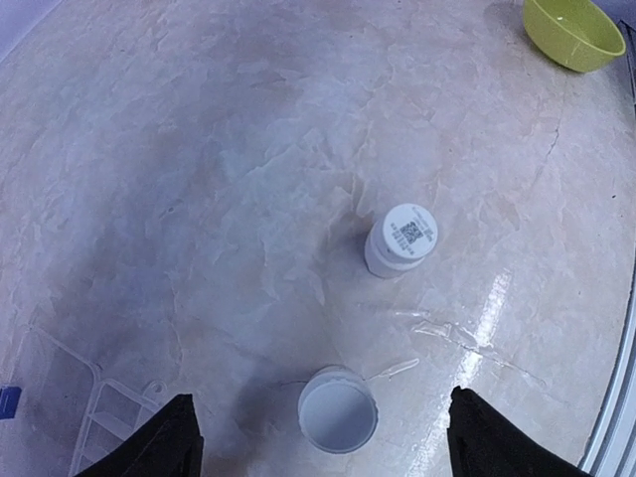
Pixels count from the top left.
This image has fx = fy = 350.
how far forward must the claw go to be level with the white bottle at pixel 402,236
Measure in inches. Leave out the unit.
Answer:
2.8
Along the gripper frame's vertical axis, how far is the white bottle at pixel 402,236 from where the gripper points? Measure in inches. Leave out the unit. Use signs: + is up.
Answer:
0.9
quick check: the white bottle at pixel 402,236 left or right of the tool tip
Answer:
right
